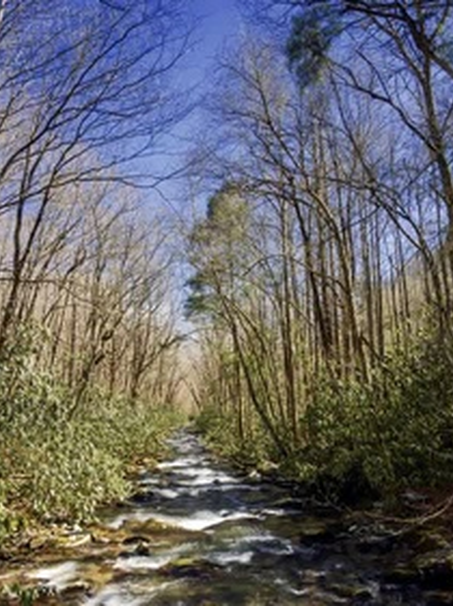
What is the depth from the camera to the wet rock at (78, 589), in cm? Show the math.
Edge pixels: (60, 592), (92, 587)
True size across the line of sight: about 39.8 cm
Apparent size = sqrt((92 - 60)^2 + (592 - 587)^2) = 32 px
Focal length: about 560 px
Depth = focal length * true size / apparent size = 560 * 39.8 / 32 = 696.5 cm
